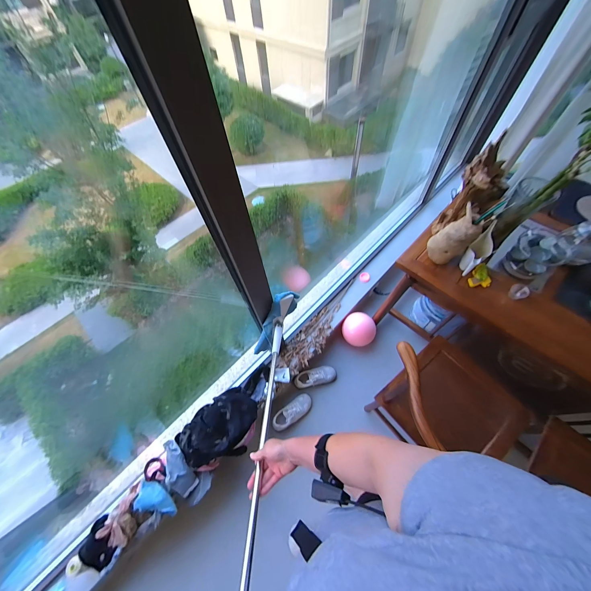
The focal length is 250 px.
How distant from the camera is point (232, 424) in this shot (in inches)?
41.65

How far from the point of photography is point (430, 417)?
46.67 inches

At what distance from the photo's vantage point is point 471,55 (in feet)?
4.694

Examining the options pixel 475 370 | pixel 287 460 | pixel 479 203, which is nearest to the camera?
pixel 287 460

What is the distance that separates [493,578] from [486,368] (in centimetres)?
142.1

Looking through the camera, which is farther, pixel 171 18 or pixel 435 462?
pixel 171 18

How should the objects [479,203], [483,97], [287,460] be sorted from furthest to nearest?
[483,97] → [479,203] → [287,460]

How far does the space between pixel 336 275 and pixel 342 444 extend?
126.3 centimetres

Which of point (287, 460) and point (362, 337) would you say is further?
point (362, 337)

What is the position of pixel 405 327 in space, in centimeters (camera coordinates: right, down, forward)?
(65.6, 19.0, 149.4)

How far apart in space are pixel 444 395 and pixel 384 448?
2.998 feet

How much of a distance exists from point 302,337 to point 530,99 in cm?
148.1

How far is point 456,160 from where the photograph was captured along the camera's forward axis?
75.86 inches

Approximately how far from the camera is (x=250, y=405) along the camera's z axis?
3.701ft

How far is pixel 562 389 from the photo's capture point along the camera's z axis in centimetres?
103.9

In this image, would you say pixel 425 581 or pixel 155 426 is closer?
pixel 425 581

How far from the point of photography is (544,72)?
100.5 cm

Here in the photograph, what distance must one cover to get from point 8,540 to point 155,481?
24.14 inches

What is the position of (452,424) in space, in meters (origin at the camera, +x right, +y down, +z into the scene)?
(0.701, 0.578, 1.125)

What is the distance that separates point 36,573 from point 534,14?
343.7 cm

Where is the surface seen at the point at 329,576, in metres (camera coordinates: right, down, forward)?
(0.033, 0.274, 0.245)

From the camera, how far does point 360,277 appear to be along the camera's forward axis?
160.0cm

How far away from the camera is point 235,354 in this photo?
1384 millimetres
